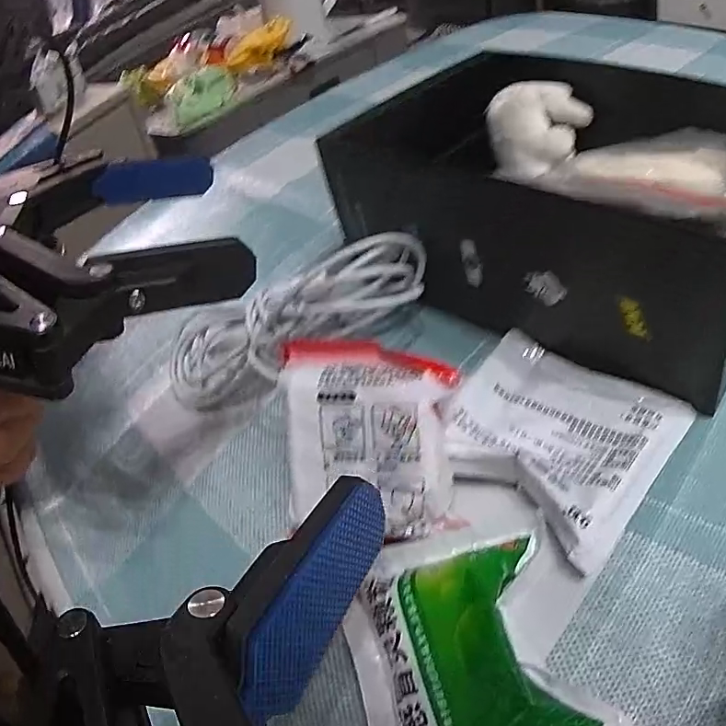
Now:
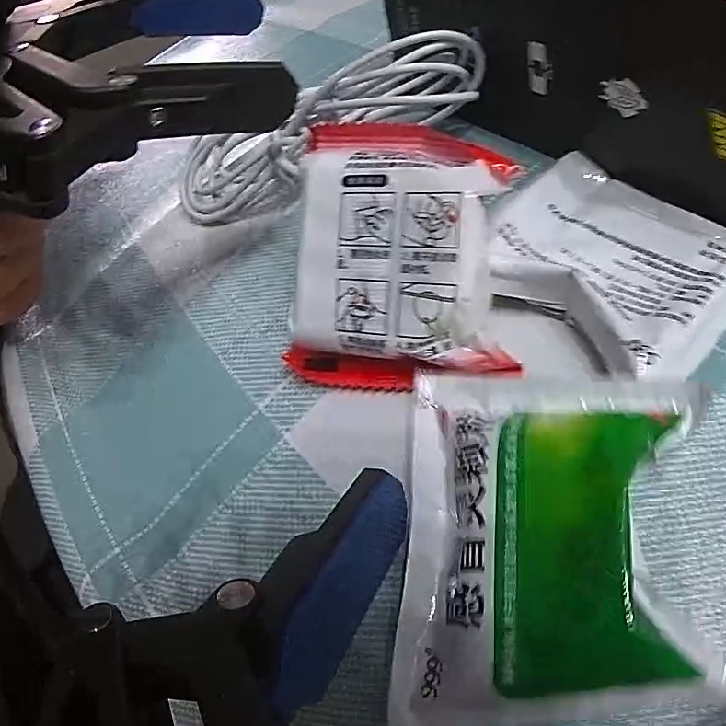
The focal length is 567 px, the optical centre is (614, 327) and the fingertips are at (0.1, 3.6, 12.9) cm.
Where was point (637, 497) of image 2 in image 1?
[588, 631]
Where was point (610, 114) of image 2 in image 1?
[536, 303]
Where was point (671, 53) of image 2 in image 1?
[580, 252]
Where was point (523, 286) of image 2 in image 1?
[478, 466]
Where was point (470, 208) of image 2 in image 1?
[426, 416]
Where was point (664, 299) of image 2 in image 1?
[596, 467]
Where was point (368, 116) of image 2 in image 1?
[329, 322]
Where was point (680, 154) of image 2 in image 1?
[600, 332]
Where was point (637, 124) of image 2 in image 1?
[561, 308]
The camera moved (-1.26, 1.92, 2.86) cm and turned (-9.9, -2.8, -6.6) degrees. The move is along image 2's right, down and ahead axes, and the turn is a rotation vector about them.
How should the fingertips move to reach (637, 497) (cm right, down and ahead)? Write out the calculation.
In image 1: (588, 631)
Lens distortion: too large to triangulate
Estimated depth ≈ 12.2 cm
Right of the camera = (x - centre x) * depth / focal length = (637 - 614) * 12.2 / 567 = 0.5 cm
Down from the camera = (y - centre y) * depth / focal length = (497 - 327) * 12.2 / 567 = 3.7 cm
Offset = (right, down, depth) - fingertips = (0.5, 3.7, 12.2) - (0.1, 3.6, 12.9) = (0.4, 0.1, -0.7) cm
Between the fingers? yes
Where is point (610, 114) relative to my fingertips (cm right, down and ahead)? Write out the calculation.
In image 1: (536, 303)
Lens distortion: too large to triangulate
Estimated depth ≈ 16.0 cm
Right of the camera ≈ -0.1 cm
Down from the camera ≈ -6.3 cm
Offset = (right, down, depth) - fingertips = (-0.1, -6.3, 16.0) - (0.1, 3.6, 12.9) = (-0.2, -9.9, 3.1) cm
Between the fingers? no
